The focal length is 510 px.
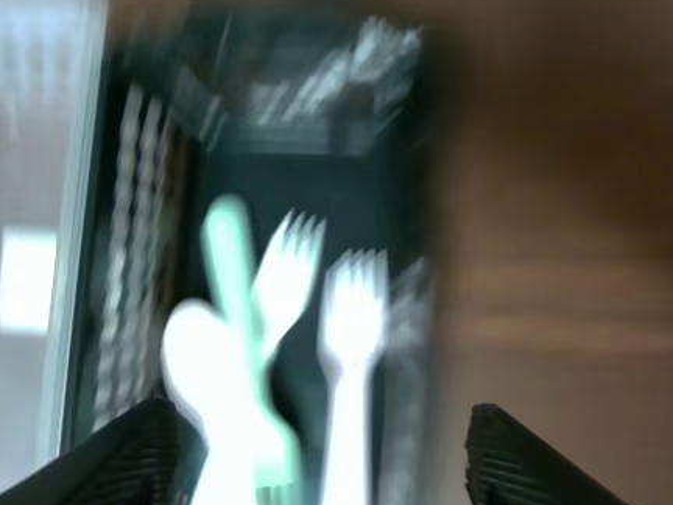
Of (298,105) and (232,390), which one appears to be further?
(298,105)

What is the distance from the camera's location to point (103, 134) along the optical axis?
0.618 feet

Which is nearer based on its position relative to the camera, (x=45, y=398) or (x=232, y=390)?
(x=232, y=390)

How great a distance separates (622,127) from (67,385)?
276mm

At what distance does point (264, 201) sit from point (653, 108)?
20.2 centimetres

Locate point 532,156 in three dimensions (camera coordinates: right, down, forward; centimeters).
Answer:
(9.9, -4.8, 25.9)

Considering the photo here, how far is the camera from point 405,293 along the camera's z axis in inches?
10.06

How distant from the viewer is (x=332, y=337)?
0.835ft

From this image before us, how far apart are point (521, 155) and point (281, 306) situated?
0.144 metres

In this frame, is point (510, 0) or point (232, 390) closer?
point (232, 390)

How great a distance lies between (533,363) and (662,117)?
0.455 ft

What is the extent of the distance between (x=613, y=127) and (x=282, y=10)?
183 millimetres

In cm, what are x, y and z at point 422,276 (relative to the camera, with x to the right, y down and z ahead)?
(4.3, 1.2, 25.7)

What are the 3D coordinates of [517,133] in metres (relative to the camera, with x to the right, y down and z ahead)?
(0.092, -0.061, 0.260)

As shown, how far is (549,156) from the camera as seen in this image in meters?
0.258

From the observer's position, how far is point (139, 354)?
0.220m

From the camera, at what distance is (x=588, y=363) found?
0.819 ft

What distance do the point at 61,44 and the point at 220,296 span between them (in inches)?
6.88

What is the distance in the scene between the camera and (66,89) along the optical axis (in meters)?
0.280

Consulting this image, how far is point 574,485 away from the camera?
0.217 ft

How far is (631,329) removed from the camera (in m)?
0.249
